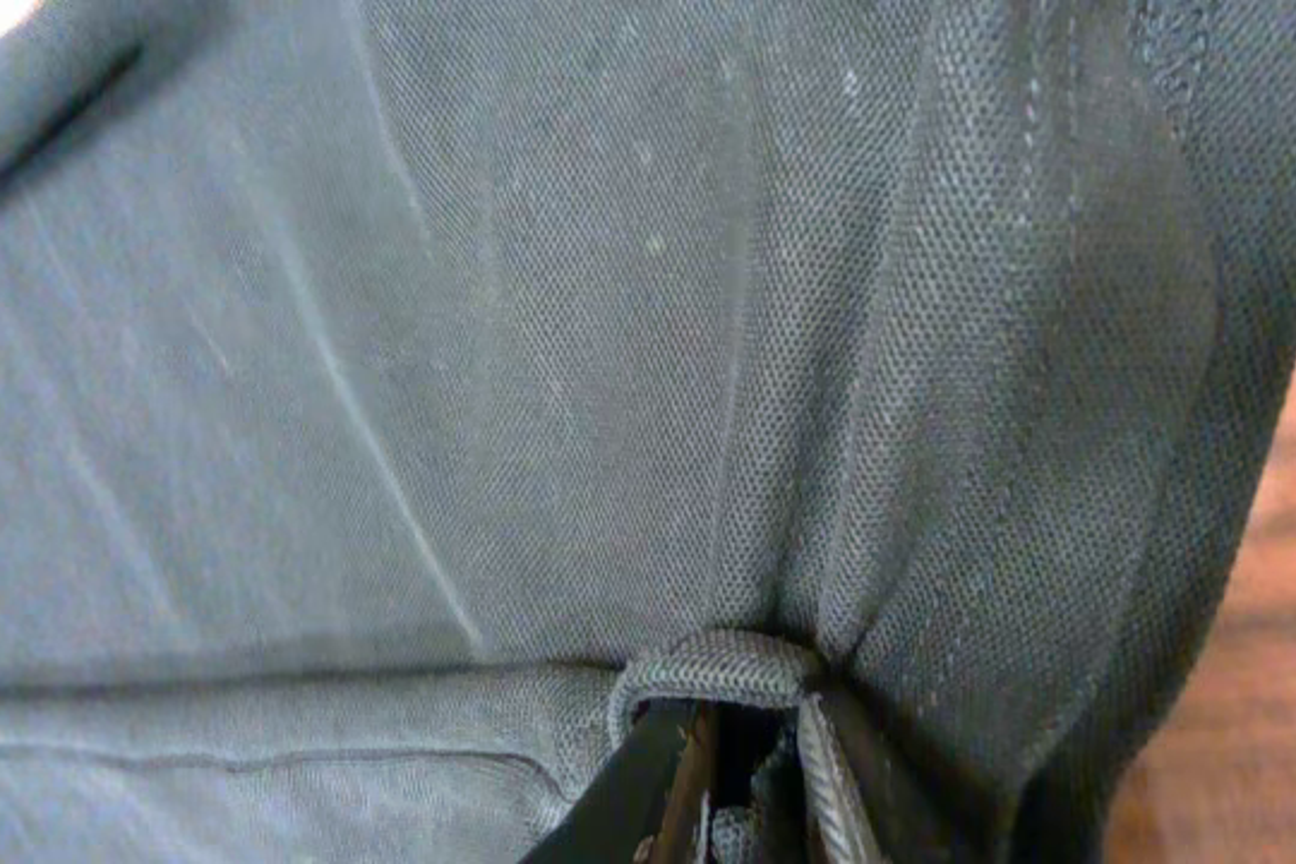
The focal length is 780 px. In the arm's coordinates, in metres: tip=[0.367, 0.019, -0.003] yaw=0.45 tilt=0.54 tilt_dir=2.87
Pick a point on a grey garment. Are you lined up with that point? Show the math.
Grey garment: pixel (579, 332)
Going straight down, the gripper lands at: (754, 714)
Error right in the picture ≈ -0.028 m
Error up in the picture ≈ 0.047 m
Picture right, in the arm's axes = (cos(yaw), sin(yaw)) = (cos(0.45), sin(0.45)) = (0.900, 0.435)
Picture up, in the arm's axes = (-sin(yaw), cos(yaw)) = (-0.435, 0.900)
Move = error right * picture right + error up * picture up = -0.028 * (0.900, 0.435) + 0.047 * (-0.435, 0.900) = (-0.046, 0.030) m
New position = tip + move = (0.367, 0.019) + (-0.046, 0.030) = (0.321, 0.049) m
Length of the move = sqrt((-0.046)^2 + 0.030^2) = 0.055 m
Lined up (within 0.02 m)? 0.055 >= 0.02, so no
